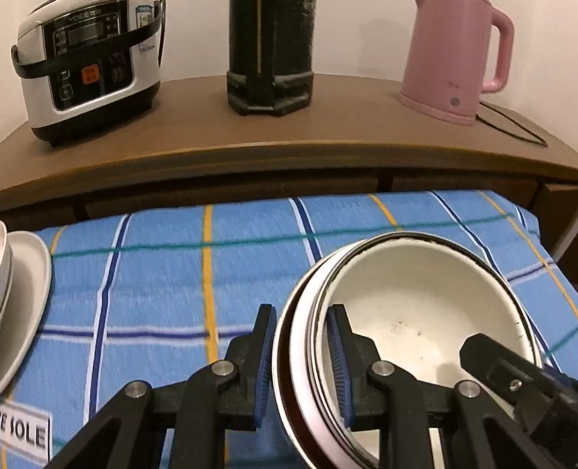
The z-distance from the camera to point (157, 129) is 291 millimetres.
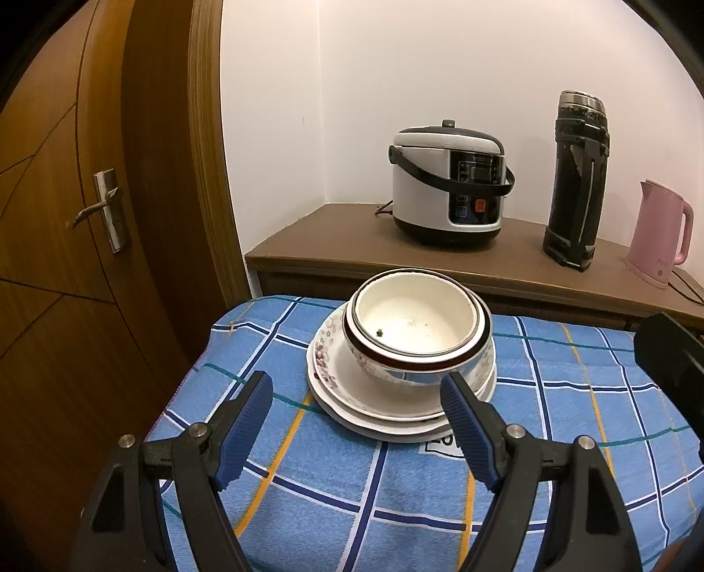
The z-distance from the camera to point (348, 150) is 671 millimetres.
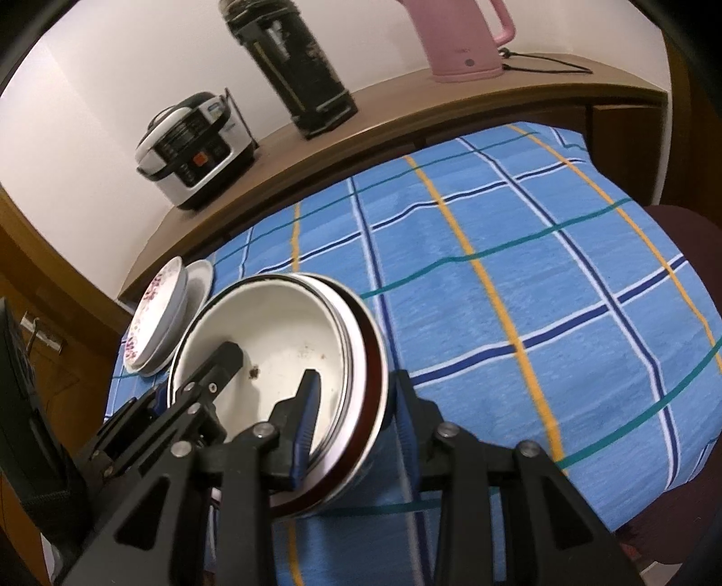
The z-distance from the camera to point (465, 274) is 189 millimetres.
